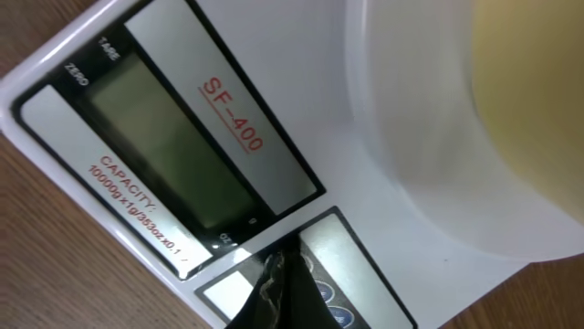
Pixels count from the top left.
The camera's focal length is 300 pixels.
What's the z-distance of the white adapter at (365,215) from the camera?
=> This image doesn't seem to have a white adapter in it.
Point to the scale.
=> (275,83)
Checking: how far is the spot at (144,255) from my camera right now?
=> 0.094 m from the camera.
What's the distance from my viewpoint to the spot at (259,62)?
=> Around 0.077 m.
